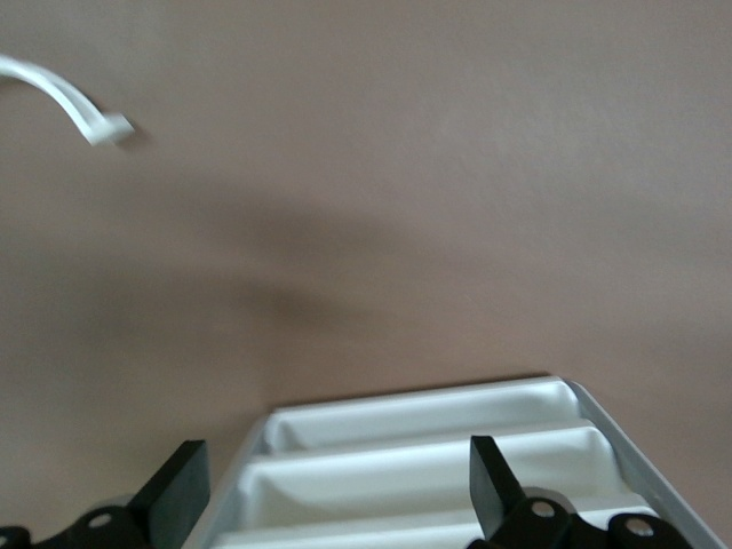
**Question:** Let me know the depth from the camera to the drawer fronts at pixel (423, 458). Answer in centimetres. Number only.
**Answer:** 31.7

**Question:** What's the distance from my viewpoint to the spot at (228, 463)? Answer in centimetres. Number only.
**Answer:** 42.3

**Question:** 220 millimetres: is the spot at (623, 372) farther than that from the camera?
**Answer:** yes

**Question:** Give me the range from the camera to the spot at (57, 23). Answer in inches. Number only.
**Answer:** 13.0

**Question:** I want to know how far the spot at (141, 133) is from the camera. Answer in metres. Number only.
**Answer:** 0.349

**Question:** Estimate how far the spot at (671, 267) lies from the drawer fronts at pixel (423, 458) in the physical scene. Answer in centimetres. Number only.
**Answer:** 25.2

